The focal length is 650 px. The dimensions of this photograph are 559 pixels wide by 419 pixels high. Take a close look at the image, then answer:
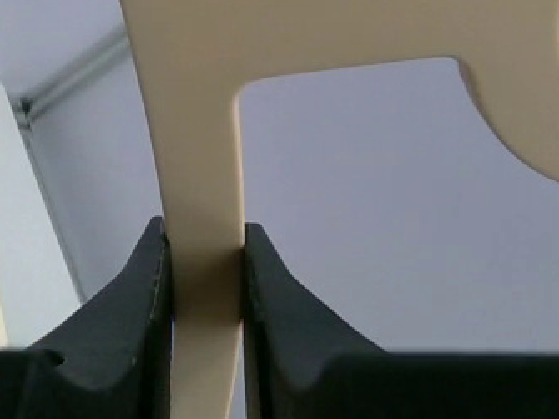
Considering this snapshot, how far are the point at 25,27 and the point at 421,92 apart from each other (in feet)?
1.68

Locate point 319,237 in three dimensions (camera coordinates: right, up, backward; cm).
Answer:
(4.7, -3.3, -80.6)

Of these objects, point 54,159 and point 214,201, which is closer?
point 214,201

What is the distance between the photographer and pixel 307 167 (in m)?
0.82

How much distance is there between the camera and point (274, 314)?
0.10 m

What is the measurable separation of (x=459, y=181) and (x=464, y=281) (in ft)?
0.36

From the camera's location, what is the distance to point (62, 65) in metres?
0.94

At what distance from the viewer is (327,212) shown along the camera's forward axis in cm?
80.5

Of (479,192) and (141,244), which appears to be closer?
(141,244)

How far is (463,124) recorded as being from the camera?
29.62 inches

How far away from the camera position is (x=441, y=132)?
2.498ft

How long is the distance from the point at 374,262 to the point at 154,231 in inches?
25.98

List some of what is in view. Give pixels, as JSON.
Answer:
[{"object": "hanger", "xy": [186, 2]}]

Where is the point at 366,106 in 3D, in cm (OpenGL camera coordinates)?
(10.4, 12.6, -79.5)

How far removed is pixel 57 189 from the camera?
0.95 m

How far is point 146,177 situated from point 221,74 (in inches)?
32.18

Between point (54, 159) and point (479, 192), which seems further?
point (54, 159)

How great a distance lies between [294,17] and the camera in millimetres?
101
